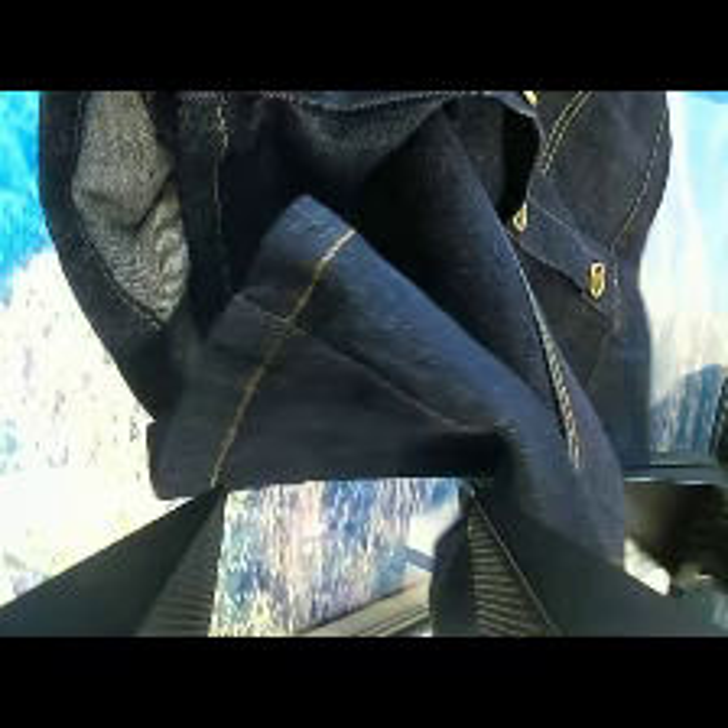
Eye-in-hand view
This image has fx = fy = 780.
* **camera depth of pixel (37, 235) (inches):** 8
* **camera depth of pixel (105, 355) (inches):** 9
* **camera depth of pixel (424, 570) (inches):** 15
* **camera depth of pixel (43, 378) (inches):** 9
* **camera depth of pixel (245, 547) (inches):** 12
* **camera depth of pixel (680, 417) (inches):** 25
